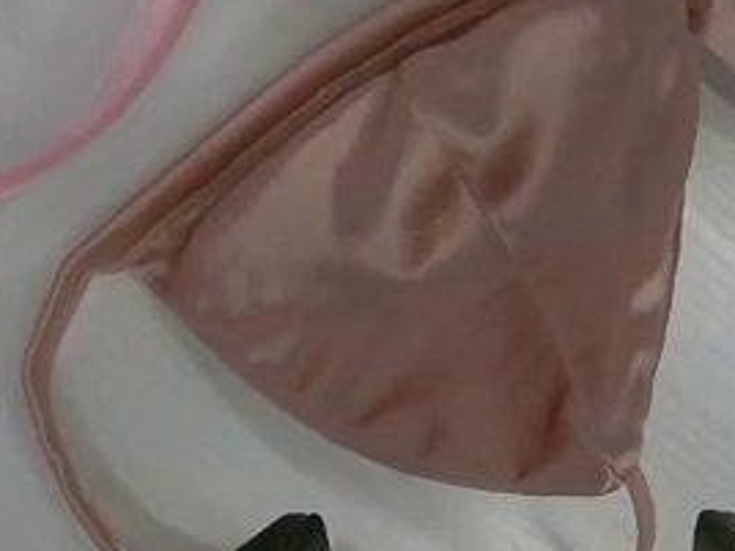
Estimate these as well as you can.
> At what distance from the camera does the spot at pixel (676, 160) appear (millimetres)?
248 millimetres
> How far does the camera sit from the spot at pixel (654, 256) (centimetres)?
24.3 centimetres
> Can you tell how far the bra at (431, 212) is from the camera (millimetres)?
279 millimetres
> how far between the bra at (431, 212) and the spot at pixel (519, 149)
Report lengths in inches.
1.1 inches
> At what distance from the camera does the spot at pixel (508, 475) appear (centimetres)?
24.2 centimetres
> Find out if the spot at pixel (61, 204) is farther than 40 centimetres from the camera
no
